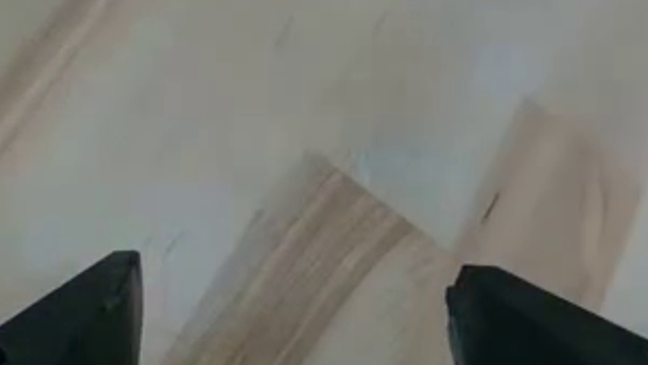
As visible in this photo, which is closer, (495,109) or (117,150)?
(117,150)

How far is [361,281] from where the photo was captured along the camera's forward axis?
0.15 meters

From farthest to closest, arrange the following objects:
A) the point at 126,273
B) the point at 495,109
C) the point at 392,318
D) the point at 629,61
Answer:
the point at 629,61, the point at 495,109, the point at 392,318, the point at 126,273

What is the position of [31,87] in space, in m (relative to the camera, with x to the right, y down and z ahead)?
(-0.058, -0.019, 0.131)

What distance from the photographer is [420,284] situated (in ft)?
0.53

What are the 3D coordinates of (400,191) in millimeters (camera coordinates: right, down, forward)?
(17, 2, 163)

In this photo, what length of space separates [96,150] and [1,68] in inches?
0.96

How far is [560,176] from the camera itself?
18.3 centimetres

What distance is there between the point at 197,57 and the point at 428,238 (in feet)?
0.22

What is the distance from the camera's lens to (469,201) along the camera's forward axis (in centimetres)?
17.0

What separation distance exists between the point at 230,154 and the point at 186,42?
1.02 inches

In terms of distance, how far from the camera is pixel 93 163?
0.13 meters

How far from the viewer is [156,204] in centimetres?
13.8

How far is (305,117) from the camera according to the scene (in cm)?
15.6

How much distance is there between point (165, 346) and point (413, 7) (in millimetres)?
100

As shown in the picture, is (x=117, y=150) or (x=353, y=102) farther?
(x=353, y=102)

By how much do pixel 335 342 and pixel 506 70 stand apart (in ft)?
0.27

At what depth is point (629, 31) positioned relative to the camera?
0.20 metres

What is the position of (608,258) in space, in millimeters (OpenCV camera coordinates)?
(70, 19, 185)

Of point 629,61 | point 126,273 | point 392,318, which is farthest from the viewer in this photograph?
point 629,61

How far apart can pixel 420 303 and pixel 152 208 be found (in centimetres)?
6.3

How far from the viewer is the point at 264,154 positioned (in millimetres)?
150

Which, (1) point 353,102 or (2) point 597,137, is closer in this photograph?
(1) point 353,102
